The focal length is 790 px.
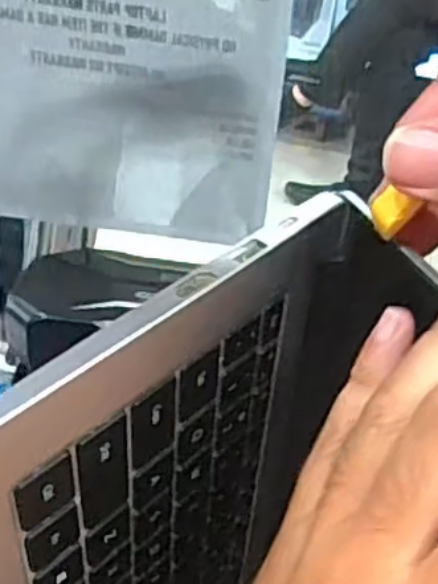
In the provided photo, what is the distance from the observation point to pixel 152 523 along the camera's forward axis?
0.248 m

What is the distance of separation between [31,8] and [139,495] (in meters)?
0.337

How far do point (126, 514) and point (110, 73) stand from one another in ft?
1.085

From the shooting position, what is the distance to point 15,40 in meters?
0.493

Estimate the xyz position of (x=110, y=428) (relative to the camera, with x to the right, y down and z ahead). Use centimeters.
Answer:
(-2.8, 3.6, 20.4)

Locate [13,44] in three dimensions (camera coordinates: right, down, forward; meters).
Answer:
(-0.116, -0.138, 0.495)

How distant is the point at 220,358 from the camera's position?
0.766 feet

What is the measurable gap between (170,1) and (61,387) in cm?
34.0

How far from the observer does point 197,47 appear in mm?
484

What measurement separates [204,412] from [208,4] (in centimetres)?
29.7

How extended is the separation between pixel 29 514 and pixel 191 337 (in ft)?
0.205

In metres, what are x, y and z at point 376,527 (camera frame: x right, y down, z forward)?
(0.037, 0.055, 0.178)

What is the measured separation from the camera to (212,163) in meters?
0.527

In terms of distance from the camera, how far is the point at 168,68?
493 mm

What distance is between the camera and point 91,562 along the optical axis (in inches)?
8.97

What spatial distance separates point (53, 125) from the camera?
523 millimetres

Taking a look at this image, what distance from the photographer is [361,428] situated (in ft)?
0.640
